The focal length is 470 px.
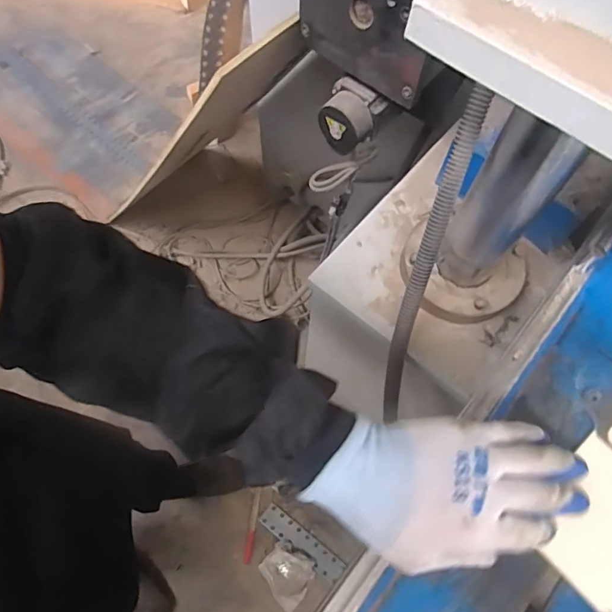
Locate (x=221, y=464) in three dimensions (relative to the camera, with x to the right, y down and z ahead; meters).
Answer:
(-0.243, 0.455, 1.302)

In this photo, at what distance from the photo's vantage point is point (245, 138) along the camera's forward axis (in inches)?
71.91

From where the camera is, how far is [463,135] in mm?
399

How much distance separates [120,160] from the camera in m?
1.782

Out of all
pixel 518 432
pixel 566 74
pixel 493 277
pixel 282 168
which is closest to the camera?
pixel 566 74

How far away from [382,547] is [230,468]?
108.0 cm

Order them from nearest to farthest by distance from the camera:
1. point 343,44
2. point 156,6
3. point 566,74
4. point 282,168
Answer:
1. point 566,74
2. point 343,44
3. point 282,168
4. point 156,6

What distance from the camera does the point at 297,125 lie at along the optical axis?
54.48 inches

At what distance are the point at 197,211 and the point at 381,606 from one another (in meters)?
1.494

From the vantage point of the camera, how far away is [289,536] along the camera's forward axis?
4.035 ft

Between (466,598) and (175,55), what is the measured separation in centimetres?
233.8

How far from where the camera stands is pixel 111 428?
948 millimetres

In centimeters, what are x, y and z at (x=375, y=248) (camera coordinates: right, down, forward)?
(8.5, -6.8, 57.8)

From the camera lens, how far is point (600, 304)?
16.75 inches

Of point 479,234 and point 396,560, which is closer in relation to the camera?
point 396,560

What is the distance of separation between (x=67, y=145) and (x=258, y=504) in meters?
1.551

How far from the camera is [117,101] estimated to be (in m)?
1.926

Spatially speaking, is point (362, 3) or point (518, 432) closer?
point (518, 432)

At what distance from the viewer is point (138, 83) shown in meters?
1.977

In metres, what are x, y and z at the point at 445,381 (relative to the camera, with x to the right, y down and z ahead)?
(0.152, 0.084, 0.505)

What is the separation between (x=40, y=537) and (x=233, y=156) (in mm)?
1415

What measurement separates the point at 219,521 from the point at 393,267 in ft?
3.272

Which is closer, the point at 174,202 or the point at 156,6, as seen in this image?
the point at 174,202
